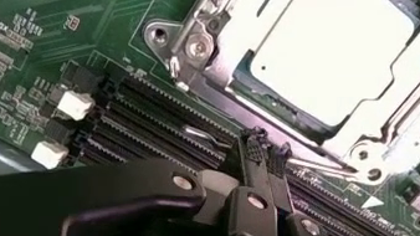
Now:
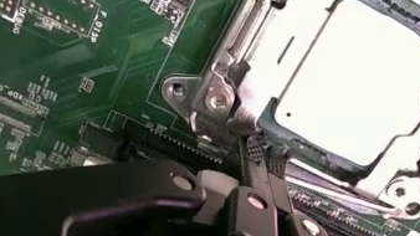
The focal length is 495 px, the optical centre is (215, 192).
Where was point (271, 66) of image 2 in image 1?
[250, 18]
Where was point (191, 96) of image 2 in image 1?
[173, 42]
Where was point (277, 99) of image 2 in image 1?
[254, 52]
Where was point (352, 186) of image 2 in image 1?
[318, 146]
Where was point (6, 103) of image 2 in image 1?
out of view
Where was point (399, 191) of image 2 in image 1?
[362, 155]
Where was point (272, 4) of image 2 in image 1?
out of view
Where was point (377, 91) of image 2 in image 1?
[348, 53]
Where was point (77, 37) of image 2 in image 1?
out of view
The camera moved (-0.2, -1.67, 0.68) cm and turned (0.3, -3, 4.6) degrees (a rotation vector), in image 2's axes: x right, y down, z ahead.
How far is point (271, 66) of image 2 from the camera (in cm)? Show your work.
Same point in image 1: (250, 18)
Lens distortion: small
With the camera's turn undone = (250, 18) rotated by (-0.3, 3, -4.6) degrees = (262, 17)
Disparity in y = 17 - 66 = -49 px
Pixels from centre = 17 - 192 = -175 px
Depth = (focal length * move down - pixels from centre * move ahead) / disparity = (495 * (-1.67) - (-175) * 0.68) / (-49) = (-826.65 - (-119)) / (-49) = -707.65 / (-49) = 14.4 cm
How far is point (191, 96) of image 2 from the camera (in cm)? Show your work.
Same point in image 1: (173, 42)
Lens distortion: small
With the camera's turn undone = (173, 42) rotated by (-0.3, 3, -4.6) degrees = (187, 48)
Disparity in y = 48 - 96 = -48 px
Pixels from centre = 48 - 192 = -144 px
Depth = (focal length * move down - pixels from centre * move ahead) / disparity = (495 * (-1.67) - (-144) * 0.68) / (-48) = (-826.65 - (-97.92)) / (-48) = -728.73 / (-48) = 15.2 cm
